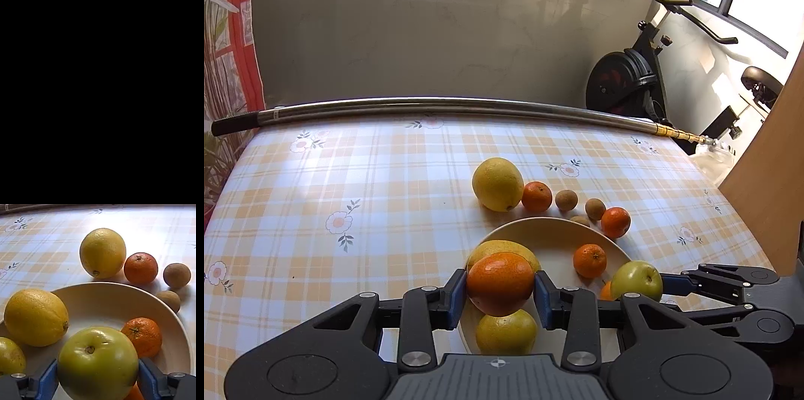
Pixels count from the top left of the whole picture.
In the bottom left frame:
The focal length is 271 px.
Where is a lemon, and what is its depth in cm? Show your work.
Position in the image: (37, 317)
Edge pixels: (32, 346), (41, 289)
Size in the image = √((41 - 32)² + (346 - 289)²) = 58 px
True size ≈ 5.2 cm
Distance from the camera = focal length × true size / size in the image = 271 × 5.2 / 58 = 24.3 cm
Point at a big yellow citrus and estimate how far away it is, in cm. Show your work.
Position in the image: (102, 253)
Edge pixels: (79, 253), (126, 253)
Size in the image = 126 - 79 = 47 px
True size ≈ 5.3 cm
Distance from the camera = focal length × true size / size in the image = 271 × 5.3 / 47 = 30.6 cm
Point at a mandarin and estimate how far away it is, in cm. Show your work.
Position in the image: (143, 336)
Edge pixels: (133, 318), (157, 354)
Size in the image = √((157 - 133)² + (354 - 318)²) = 43 px
True size ≈ 3.5 cm
Distance from the camera = focal length × true size / size in the image = 271 × 3.5 / 43 = 22.1 cm
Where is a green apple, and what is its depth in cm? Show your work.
Position in the image: (94, 362)
Edge pixels: (56, 367), (138, 367)
Size in the image = 138 - 56 = 82 px
True size ≈ 3.9 cm
Distance from the camera = focal length × true size / size in the image = 271 × 3.9 / 82 = 12.9 cm
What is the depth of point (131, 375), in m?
0.124
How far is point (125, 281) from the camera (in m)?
0.312
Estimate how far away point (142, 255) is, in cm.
28.7
